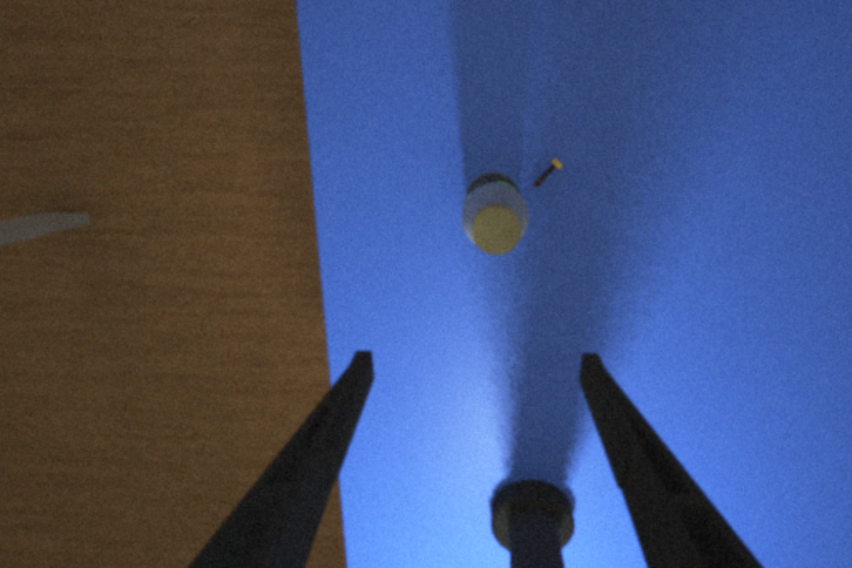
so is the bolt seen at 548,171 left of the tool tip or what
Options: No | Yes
No
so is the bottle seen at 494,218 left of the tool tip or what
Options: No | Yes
No
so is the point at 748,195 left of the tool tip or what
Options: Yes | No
No
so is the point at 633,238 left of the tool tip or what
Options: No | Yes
No
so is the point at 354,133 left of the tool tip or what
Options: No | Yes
Yes
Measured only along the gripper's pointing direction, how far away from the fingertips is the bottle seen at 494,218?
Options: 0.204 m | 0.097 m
0.097 m
